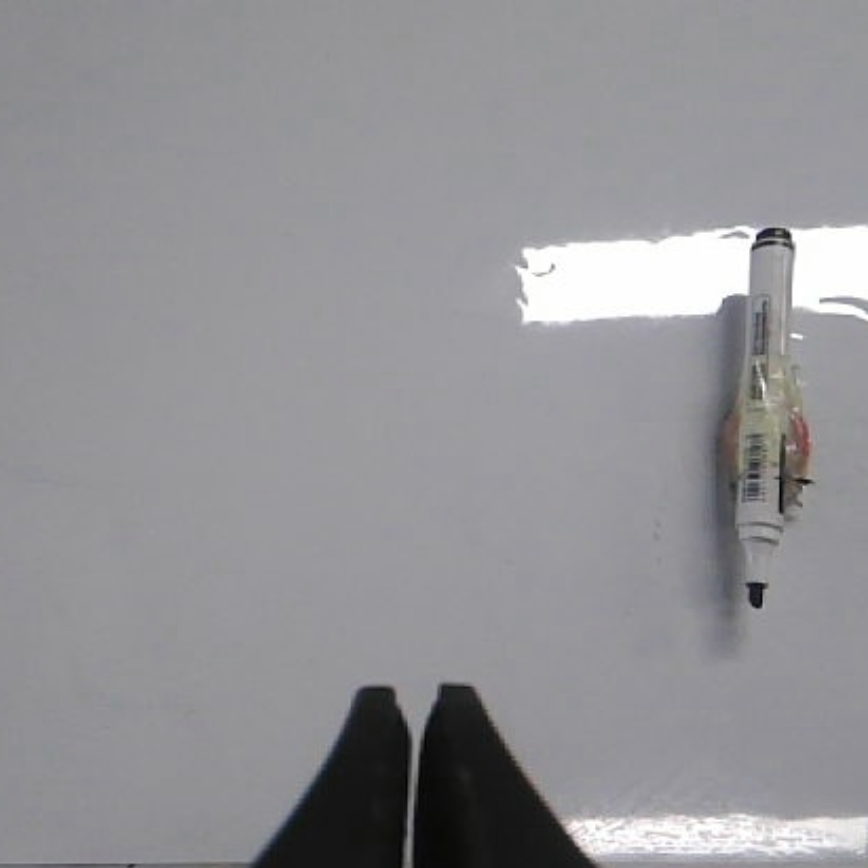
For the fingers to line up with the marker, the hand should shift 5 inches to the right.
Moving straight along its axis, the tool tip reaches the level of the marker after 9 inches.
